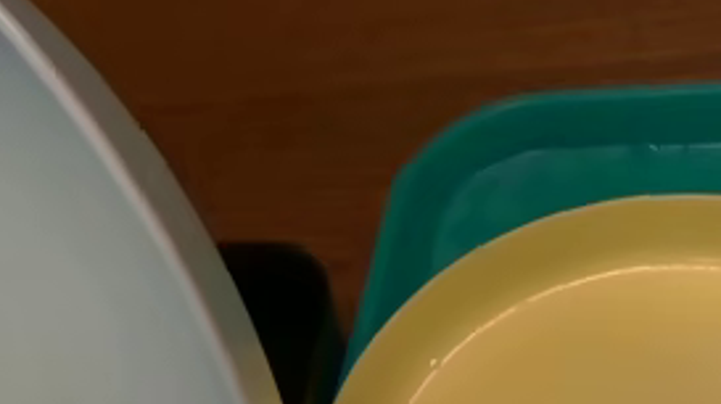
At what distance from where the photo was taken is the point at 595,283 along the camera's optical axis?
0.27 meters

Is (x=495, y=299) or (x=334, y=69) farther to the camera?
(x=334, y=69)

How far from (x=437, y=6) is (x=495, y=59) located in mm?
48

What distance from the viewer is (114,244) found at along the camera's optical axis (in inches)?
4.25

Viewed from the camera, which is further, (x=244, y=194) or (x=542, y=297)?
(x=244, y=194)

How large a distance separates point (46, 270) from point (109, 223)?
0.01 meters

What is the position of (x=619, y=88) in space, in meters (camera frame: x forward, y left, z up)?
(0.309, -0.089, 0.038)

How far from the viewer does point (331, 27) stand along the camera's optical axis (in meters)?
0.41

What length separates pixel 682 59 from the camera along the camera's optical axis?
1.074ft

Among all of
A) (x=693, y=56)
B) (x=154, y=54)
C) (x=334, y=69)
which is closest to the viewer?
(x=693, y=56)

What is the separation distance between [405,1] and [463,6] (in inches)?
1.14

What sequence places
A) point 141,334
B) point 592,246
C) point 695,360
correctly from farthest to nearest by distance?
point 592,246
point 695,360
point 141,334

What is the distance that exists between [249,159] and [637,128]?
155 mm

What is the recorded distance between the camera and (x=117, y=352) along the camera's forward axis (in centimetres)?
10.9

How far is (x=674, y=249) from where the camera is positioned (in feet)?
0.86

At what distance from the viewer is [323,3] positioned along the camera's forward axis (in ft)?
1.37

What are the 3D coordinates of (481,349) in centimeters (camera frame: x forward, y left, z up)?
(26.7, -3.7, -4.6)

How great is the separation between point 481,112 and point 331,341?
0.11 metres

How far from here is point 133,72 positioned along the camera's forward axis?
0.43 meters

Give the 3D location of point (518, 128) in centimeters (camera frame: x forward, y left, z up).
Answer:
(31.7, -5.6, 2.6)

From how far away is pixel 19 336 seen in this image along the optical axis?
0.12m

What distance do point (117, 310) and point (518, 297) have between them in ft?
0.60

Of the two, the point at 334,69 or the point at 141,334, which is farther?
the point at 334,69
